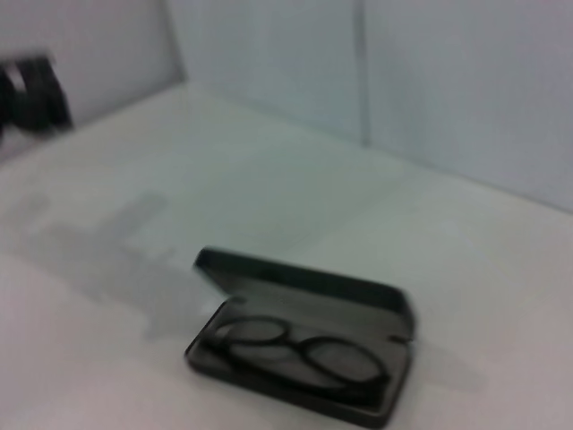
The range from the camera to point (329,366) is 45 cm.
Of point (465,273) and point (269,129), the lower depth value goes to point (465,273).
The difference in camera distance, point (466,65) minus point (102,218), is -13 cm.
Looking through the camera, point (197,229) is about 62 cm away.
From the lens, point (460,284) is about 50 cm away.
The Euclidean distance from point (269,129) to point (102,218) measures 27 cm.
